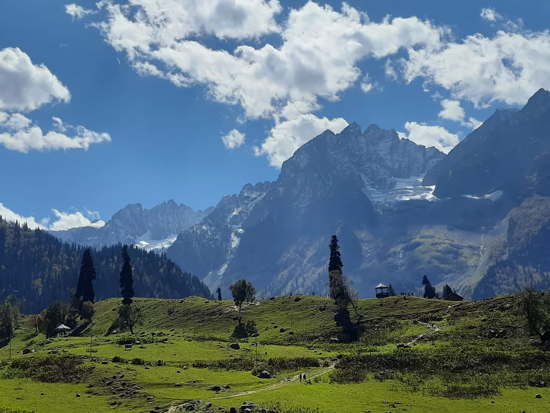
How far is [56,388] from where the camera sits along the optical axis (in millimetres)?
63069

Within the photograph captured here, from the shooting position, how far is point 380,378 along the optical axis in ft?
217

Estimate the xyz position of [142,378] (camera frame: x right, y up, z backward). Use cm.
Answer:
(-1947, -2525, -6723)

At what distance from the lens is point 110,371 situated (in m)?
69.5

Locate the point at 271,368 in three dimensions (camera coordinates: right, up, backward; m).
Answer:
(-0.57, -27.09, -77.34)

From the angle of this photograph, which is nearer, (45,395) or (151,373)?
(45,395)

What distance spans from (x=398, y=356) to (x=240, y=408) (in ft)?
126

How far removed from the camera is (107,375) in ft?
223

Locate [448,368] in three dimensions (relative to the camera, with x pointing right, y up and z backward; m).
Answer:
(25.13, -23.54, -68.48)

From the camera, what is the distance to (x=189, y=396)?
194ft

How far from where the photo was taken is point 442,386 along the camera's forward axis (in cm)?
5950

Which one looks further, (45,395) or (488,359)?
(488,359)

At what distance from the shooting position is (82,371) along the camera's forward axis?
228 ft

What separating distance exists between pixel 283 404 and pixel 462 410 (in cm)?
1917

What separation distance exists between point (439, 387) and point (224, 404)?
27.2 m

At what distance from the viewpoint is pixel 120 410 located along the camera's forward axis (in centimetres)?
5455

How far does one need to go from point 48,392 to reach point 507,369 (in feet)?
205

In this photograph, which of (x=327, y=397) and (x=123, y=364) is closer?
(x=327, y=397)

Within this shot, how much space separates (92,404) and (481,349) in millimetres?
60755

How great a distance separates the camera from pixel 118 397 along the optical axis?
59562mm

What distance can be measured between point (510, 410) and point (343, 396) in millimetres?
18196
